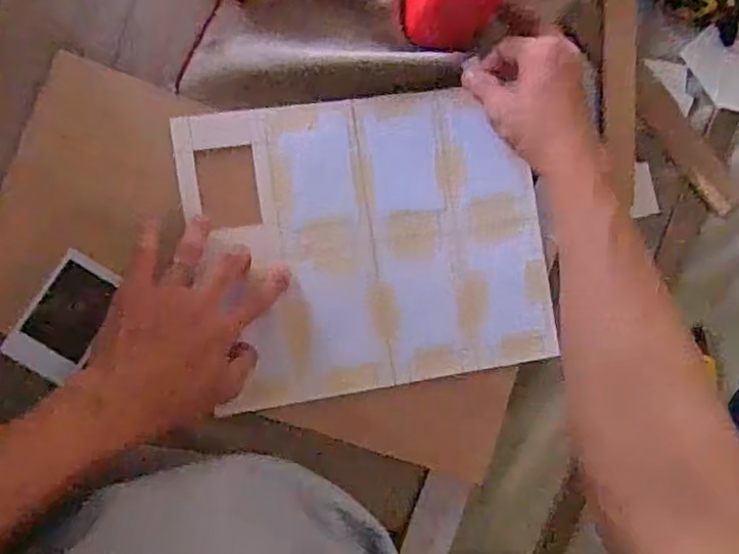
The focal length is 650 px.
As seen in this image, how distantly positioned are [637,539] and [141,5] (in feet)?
1.58

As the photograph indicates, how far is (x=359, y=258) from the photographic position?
0.50 meters

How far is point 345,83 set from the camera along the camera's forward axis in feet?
1.62

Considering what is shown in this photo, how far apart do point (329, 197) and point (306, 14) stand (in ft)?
0.45

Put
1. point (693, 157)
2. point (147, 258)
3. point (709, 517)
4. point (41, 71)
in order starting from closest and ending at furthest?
point (709, 517), point (147, 258), point (41, 71), point (693, 157)

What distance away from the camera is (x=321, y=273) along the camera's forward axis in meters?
0.50

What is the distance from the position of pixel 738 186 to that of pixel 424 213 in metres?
0.28

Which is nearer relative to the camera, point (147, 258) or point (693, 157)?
point (147, 258)

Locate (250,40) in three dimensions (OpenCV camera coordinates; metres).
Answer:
(-0.090, -0.179, 0.492)

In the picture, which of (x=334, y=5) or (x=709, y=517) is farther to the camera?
(x=334, y=5)

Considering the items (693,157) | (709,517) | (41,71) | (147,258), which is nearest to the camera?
(709,517)

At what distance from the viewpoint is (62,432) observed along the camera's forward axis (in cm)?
35.1

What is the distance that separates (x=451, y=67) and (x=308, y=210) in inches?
6.01

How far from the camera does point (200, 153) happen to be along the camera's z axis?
1.587 feet

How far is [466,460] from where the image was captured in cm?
51.4

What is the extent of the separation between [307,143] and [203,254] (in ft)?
0.40

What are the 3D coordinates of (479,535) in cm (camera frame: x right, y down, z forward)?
(8.7, 20.4, 51.4)

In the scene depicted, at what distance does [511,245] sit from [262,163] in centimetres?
20.6

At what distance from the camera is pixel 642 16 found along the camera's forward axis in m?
0.54

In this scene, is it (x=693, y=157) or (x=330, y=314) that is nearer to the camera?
(x=330, y=314)

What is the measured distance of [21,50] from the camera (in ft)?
1.50

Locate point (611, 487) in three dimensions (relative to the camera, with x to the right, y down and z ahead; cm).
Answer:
(12.0, 10.4, 32.2)

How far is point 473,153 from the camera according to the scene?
52.0cm
